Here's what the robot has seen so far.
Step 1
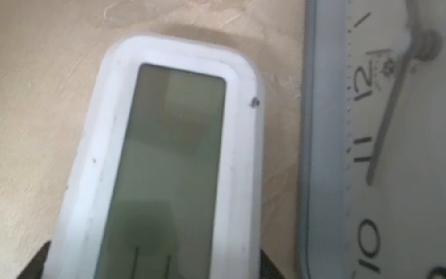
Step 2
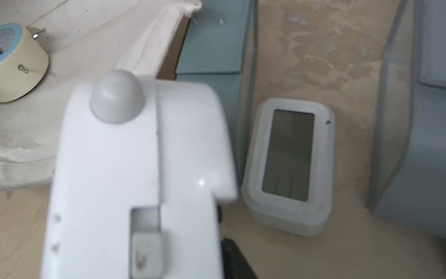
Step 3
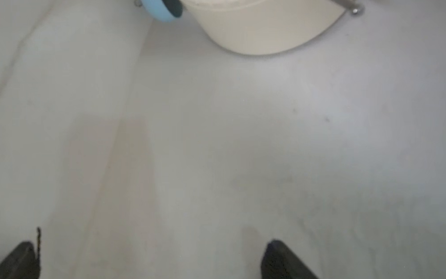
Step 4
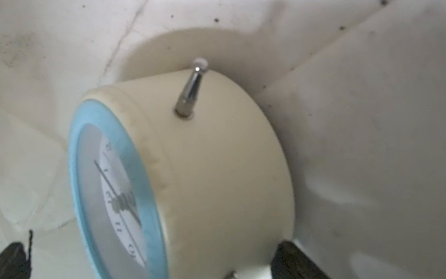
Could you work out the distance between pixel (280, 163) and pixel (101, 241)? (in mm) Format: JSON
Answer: {"value_mm": 82}
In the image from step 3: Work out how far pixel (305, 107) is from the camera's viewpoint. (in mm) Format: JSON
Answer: {"value_mm": 144}
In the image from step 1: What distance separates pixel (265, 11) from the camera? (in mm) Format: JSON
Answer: {"value_mm": 138}
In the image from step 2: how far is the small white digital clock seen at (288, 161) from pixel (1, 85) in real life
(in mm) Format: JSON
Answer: {"value_mm": 308}
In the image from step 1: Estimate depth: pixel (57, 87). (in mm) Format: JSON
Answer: {"value_mm": 116}
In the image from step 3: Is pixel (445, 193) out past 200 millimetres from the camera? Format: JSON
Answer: {"value": false}
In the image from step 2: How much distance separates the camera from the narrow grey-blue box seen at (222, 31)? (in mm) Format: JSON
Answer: {"value_mm": 199}
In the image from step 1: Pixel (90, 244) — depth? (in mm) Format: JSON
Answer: {"value_mm": 74}
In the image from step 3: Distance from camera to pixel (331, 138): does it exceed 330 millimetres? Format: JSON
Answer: {"value": false}
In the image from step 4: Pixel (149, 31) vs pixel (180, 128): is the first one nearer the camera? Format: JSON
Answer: {"value": false}
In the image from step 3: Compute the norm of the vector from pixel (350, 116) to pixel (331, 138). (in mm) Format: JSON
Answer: {"value_mm": 11}
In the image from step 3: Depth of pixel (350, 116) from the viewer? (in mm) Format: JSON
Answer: {"value_mm": 136}
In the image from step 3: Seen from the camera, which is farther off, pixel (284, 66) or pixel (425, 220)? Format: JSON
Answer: {"value": "pixel (284, 66)"}
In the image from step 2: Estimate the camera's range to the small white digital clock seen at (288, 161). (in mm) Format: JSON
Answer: {"value_mm": 234}
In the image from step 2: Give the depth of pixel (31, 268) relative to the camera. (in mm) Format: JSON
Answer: {"value_mm": 242}
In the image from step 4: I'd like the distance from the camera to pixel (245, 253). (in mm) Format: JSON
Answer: {"value_mm": 99}
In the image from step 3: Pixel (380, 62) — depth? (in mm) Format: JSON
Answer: {"value_mm": 136}
